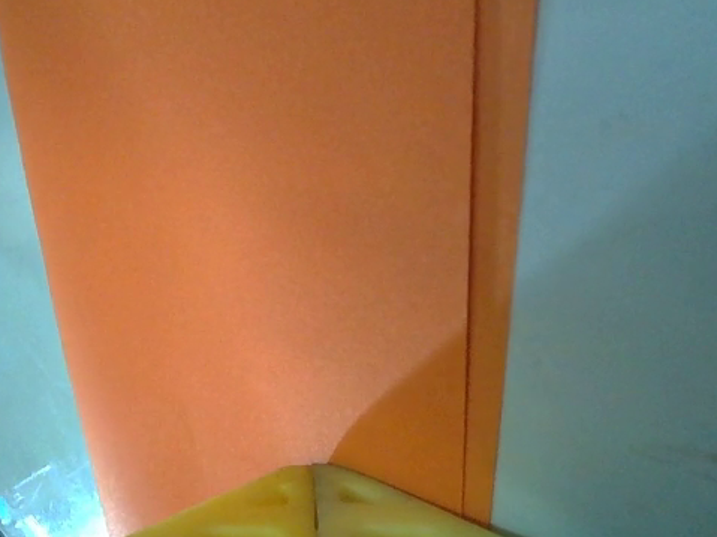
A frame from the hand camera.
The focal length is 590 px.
### Depth reading at the surface at (485, 301)?
6.3 centimeters

### Depth reading at the sheet at (268, 196)?
7.7 centimeters

### Depth reading at the surface at (571, 525)?
6.6 centimeters

### Depth reading at the surface at (339, 199)?
7.0 centimeters

### Depth reading at the surface at (117, 286)?
11.2 centimeters

### Depth reading at the surface at (113, 18)?
8.5 centimeters

### Could you estimate how far the surface at (217, 325) is from the camera?
9.4 centimeters

### Can you measure the surface at (113, 18) to the surface at (339, 199)?
4.7 centimeters

